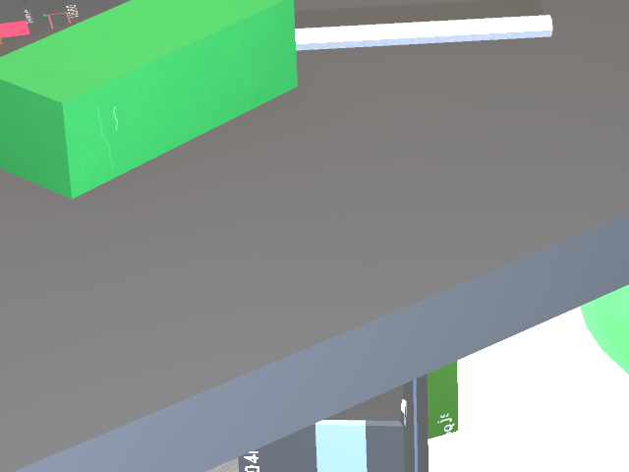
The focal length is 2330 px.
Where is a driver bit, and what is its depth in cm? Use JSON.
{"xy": [424, 32], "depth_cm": 52.7}
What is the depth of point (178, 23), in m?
0.491
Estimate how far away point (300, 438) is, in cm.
50.6
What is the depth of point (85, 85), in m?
0.466
